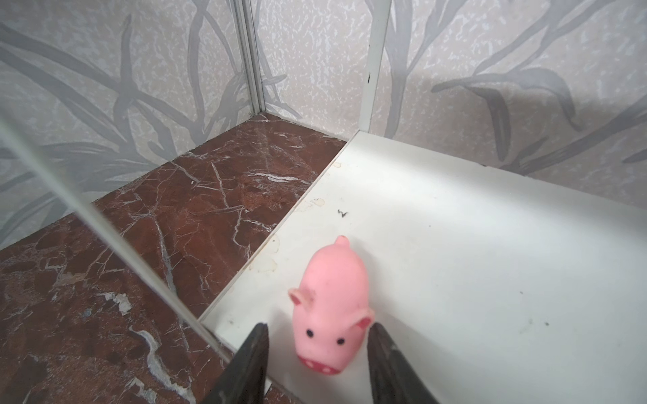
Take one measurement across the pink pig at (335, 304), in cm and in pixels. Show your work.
Real size ≈ 3.0 cm
Edges: (293, 311), (368, 300)
Size in pixels = √((368 - 293)² + (311 - 300)²) = 76 px
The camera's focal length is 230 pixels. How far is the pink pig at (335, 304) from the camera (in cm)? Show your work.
Distance from the camera = focal length × real size / size in pixels = 230 × 3.0 / 76 = 9.1 cm
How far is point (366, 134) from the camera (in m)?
0.222
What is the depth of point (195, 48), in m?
0.497
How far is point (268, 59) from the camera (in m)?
0.582
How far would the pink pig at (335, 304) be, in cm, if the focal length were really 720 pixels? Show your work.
Distance from the camera = focal length × real size / size in pixels = 720 × 3.0 / 76 = 28.4 cm
